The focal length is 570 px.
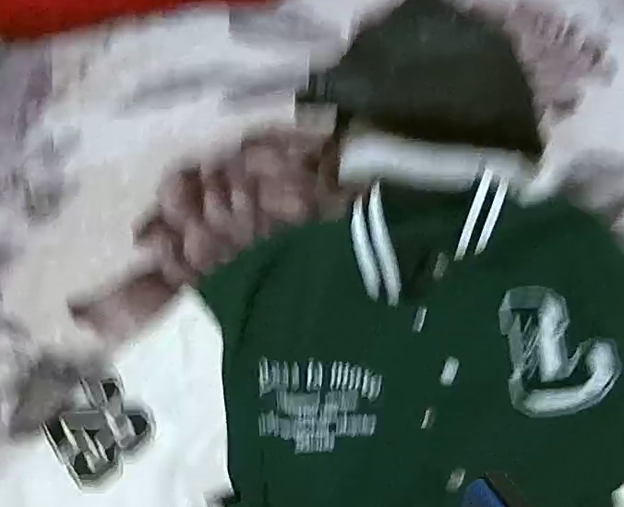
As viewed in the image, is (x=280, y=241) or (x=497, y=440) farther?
(x=280, y=241)

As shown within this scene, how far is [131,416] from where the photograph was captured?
1.704 ft

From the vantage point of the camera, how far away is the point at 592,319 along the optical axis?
0.517 metres

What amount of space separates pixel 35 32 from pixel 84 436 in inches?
34.69

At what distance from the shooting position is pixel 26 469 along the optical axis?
495 mm

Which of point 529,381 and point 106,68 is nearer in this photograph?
point 529,381

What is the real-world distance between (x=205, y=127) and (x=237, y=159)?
90 mm

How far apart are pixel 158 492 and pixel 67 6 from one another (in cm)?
92.7

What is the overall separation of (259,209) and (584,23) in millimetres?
711

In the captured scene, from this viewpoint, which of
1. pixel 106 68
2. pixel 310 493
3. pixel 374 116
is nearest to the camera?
pixel 310 493

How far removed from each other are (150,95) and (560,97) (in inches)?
24.70

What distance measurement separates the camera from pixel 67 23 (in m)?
0.991

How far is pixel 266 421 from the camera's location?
1.580 ft

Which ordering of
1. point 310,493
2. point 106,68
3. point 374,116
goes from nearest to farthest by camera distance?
point 310,493 → point 374,116 → point 106,68

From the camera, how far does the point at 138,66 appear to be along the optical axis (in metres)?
0.912

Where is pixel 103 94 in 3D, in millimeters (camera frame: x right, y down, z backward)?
(-337, -272, -875)

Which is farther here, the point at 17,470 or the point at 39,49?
the point at 39,49

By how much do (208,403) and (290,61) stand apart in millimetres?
571

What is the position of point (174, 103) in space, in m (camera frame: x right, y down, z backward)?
(-0.204, -0.232, -0.828)

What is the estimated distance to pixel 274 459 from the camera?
1.508 feet

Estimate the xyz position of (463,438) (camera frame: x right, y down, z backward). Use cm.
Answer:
(13.5, 15.6, -46.1)

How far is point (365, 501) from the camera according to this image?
436mm

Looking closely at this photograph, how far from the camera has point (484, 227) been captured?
1.905ft
